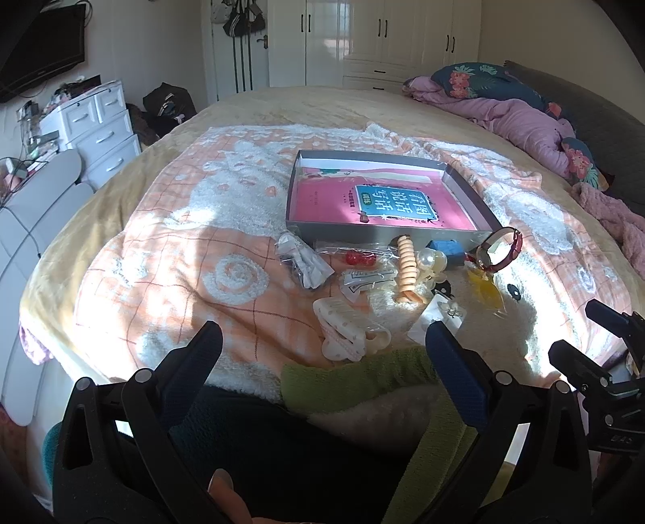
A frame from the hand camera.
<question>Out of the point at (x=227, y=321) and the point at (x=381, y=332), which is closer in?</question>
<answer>The point at (x=381, y=332)</answer>
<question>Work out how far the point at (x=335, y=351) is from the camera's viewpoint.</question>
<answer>Roughly 0.193 m</answer>
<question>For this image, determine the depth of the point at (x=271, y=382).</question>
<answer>Roughly 0.178 m</answer>
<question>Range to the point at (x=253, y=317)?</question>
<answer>Roughly 0.220 m</answer>
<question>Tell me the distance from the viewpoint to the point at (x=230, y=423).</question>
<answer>Roughly 0.136 m</answer>
